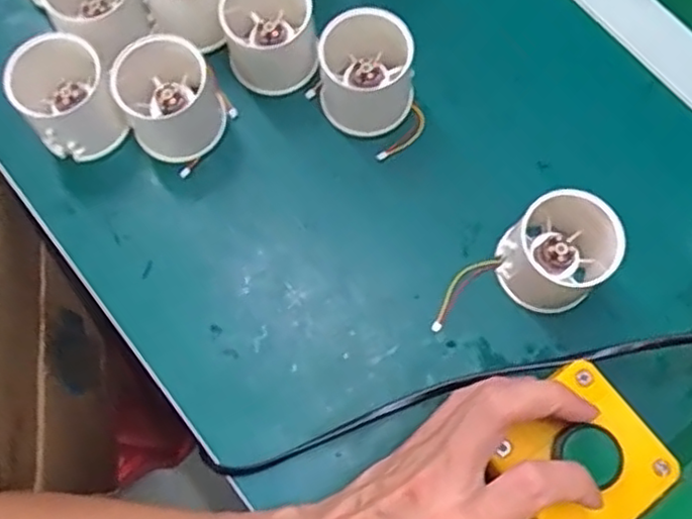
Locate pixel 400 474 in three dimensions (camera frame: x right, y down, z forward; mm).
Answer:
(24, 95, 309)

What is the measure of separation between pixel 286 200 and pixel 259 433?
13.4 cm

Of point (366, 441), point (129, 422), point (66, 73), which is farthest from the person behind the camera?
point (129, 422)

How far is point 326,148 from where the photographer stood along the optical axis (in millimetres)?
414

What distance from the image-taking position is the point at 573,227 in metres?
0.383

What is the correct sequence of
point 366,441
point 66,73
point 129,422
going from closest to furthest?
point 366,441
point 66,73
point 129,422

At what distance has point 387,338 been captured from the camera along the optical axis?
0.385m

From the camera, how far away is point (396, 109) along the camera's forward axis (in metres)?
0.406

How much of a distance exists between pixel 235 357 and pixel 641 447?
0.206 meters

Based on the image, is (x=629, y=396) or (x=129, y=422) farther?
(x=129, y=422)

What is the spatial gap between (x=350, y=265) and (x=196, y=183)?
0.103 metres

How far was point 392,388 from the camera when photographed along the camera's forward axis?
376 mm

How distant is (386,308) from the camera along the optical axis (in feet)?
1.290

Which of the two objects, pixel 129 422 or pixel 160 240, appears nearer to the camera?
pixel 160 240

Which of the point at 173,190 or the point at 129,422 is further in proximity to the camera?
the point at 129,422

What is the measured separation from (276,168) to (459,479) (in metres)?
0.211

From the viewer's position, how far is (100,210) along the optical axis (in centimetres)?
41.2

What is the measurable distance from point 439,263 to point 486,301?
34 mm

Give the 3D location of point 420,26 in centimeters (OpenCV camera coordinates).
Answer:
(4.6, -14.4, 42.9)

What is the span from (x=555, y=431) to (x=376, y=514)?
3.52 inches

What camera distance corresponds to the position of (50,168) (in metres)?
0.412

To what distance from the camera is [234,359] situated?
1.240 ft

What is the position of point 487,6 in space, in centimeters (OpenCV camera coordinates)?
(8.8, -15.8, 43.5)
